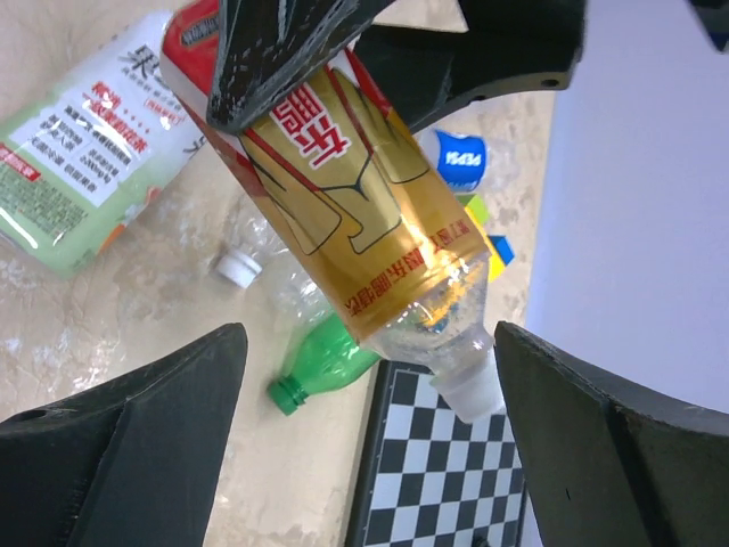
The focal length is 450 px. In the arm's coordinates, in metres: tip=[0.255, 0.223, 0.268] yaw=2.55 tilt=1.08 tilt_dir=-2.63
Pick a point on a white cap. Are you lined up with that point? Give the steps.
White cap: at (236, 267)
Where the gripper would land, going straight down: (369, 334)
Error right in the image ~ 0.047 m, after correcting for the viewing angle (in raw pixels, the point is left of the landing spot)
Error up in the image ~ 0.034 m
Image right, in the arm's axes = (cos(yaw), sin(yaw)) = (cos(2.55), sin(2.55)) = (-0.830, 0.558)
Image up, in the arm's axes = (-sin(yaw), cos(yaw)) = (-0.558, -0.830)
Move = error right * image right + error up * image up = 0.047 * (-0.830, 0.558) + 0.034 * (-0.558, -0.830) = (-0.058, -0.002) m
Target = tip + move = (0.255, 0.223) + (-0.058, -0.002) = (0.197, 0.221) m
Length of the move = sqrt((-0.058)**2 + (-0.002)**2) = 0.058 m
Lined up (within 0.02 m)? 0.058 >= 0.02, so no
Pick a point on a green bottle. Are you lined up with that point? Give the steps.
Green bottle: at (330, 361)
Where the gripper would land, going straight down: (369, 334)
Error right in the image ~ 0.126 m, after correcting for the viewing angle (in raw pixels, the point is left of the landing spot)
Error up in the image ~ -0.046 m
Image right, in the arm's axes = (cos(yaw), sin(yaw)) = (cos(2.55), sin(2.55)) = (-0.830, 0.558)
Image up, in the arm's axes = (-sin(yaw), cos(yaw)) = (-0.558, -0.830)
Move = error right * image right + error up * image up = 0.126 * (-0.830, 0.558) + (-0.046) * (-0.558, -0.830) = (-0.079, 0.108) m
Target = tip + move = (0.255, 0.223) + (-0.079, 0.108) = (0.176, 0.331) m
Length of the move = sqrt((-0.079)**2 + 0.108**2) = 0.134 m
Lined up (within 0.02 m)? 0.134 >= 0.02, so no
